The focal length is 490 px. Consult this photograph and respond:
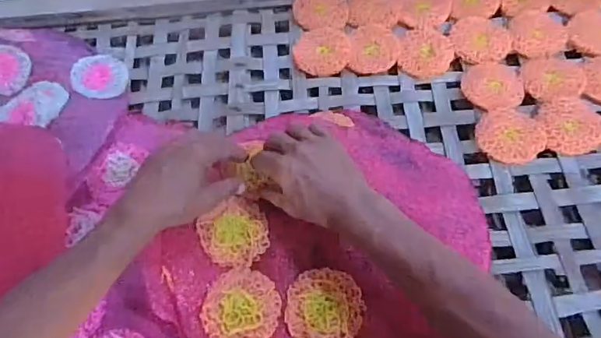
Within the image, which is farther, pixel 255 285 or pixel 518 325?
pixel 255 285

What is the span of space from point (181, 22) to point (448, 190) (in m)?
0.451

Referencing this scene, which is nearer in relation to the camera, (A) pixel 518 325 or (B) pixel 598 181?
(A) pixel 518 325

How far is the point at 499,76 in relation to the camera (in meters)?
0.643

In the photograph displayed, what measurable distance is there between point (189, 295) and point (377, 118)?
312 millimetres

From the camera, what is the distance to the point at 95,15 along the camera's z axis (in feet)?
2.398

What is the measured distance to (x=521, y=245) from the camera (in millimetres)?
534

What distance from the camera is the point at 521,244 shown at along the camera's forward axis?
535mm

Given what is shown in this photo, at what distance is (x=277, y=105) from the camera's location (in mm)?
642

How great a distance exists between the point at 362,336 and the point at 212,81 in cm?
38.8

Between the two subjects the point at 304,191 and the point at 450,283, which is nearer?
the point at 450,283

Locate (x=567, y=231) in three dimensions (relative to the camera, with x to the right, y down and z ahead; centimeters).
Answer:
(29.8, 7.0, 54.5)

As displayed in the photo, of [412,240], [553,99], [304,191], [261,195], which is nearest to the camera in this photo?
[412,240]

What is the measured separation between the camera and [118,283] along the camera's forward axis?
1.667 feet

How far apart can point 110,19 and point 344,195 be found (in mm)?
486

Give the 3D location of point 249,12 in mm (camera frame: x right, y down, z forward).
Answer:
(-75, -229, 714)

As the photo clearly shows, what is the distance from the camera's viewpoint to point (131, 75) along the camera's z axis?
67.5 cm

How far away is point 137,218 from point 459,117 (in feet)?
1.346

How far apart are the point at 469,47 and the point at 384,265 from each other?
0.375 m

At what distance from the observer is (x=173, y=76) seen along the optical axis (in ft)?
2.204

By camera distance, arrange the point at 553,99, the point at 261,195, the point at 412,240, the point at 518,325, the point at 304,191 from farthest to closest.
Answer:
the point at 553,99
the point at 261,195
the point at 304,191
the point at 412,240
the point at 518,325

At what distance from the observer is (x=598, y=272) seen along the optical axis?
516mm

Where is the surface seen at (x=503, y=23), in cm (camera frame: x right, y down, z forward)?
(28.3, -20.3, 68.3)
